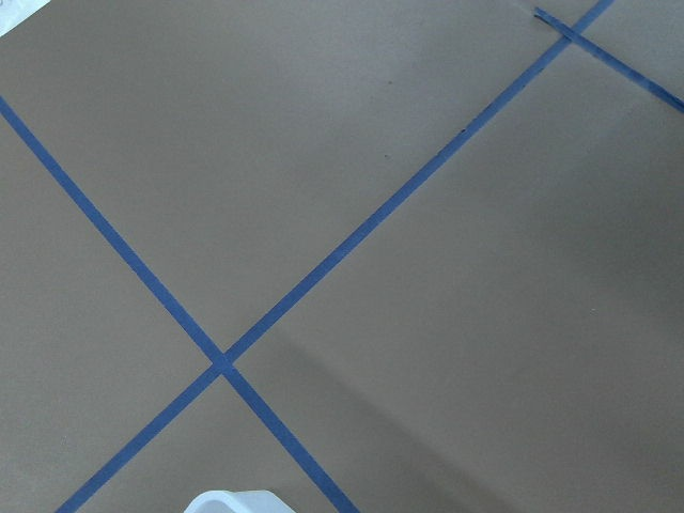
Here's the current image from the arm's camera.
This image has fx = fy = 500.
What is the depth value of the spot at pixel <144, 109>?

17.3 inches

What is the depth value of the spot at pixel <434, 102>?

16.5 inches

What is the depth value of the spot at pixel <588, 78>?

16.4 inches

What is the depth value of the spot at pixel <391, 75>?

17.0 inches

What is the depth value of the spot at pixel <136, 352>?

14.6 inches

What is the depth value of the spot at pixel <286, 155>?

16.3 inches

